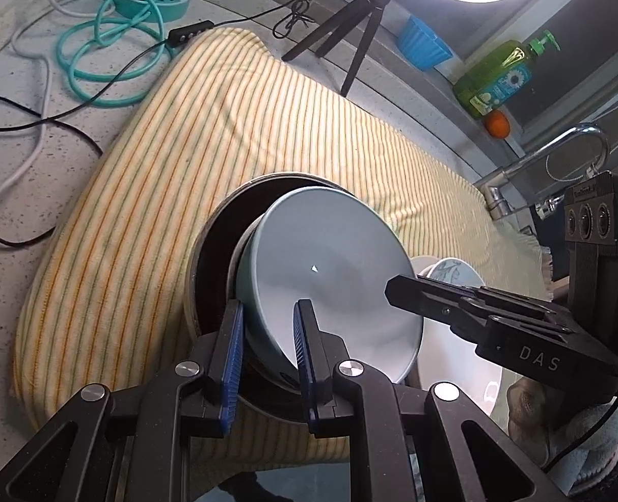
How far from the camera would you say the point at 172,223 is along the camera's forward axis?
0.204m

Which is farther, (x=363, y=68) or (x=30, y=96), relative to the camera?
(x=363, y=68)

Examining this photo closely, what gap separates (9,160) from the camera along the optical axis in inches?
6.24

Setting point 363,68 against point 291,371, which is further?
point 363,68

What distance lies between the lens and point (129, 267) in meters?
0.176

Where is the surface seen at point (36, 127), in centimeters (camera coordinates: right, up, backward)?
(-23.5, 10.5, -18.0)

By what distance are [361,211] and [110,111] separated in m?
0.243

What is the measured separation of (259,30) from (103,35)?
260 mm

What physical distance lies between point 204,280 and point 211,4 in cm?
48.6

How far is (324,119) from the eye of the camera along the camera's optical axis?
340 millimetres

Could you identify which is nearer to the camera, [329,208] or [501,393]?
[329,208]

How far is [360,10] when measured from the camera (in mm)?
329

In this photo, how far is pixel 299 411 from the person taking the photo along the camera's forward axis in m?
0.139

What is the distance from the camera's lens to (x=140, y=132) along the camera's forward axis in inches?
8.07

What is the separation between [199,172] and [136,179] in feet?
0.167

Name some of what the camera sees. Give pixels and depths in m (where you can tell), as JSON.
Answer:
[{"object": "dark brown bowl", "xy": [216, 221], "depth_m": 0.144}, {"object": "blue cup", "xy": [422, 43], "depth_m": 0.443}, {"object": "striped yellow cloth", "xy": [155, 206], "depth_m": 0.200}, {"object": "light blue bowl", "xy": [328, 277], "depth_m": 0.179}, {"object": "teal cable", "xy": [98, 41]}, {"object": "steel bowl", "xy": [238, 241]}]

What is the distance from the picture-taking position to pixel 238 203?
15.5 cm

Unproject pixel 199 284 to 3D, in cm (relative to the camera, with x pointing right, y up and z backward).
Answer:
(-4.8, -1.5, -13.3)
